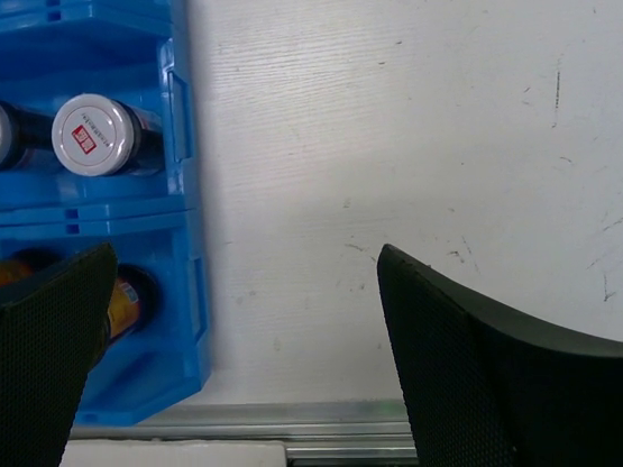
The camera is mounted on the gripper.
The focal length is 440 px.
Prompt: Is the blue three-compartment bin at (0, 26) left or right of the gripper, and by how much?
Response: left by 18.7 centimeters

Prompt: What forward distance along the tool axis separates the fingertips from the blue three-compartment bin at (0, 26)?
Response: 21.7 centimeters

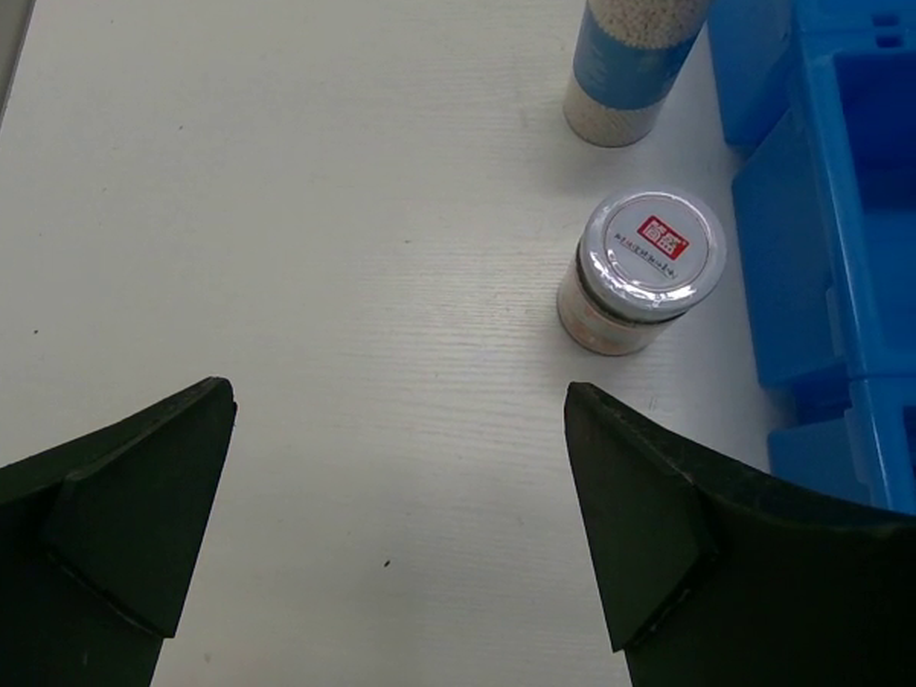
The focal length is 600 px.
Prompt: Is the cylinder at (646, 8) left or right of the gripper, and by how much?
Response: right by 10.8 centimeters

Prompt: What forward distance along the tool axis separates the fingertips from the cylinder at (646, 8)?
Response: 20.1 centimeters

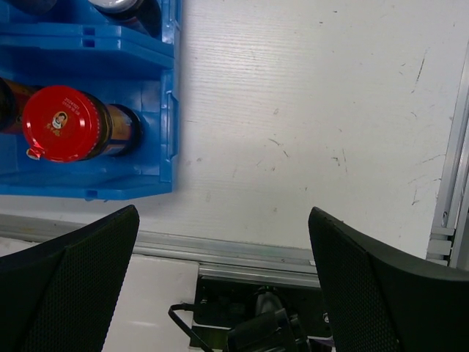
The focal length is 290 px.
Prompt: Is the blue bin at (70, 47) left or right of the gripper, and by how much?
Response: left by 14.6 centimeters

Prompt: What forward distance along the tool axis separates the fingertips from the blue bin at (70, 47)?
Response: 17.7 centimeters

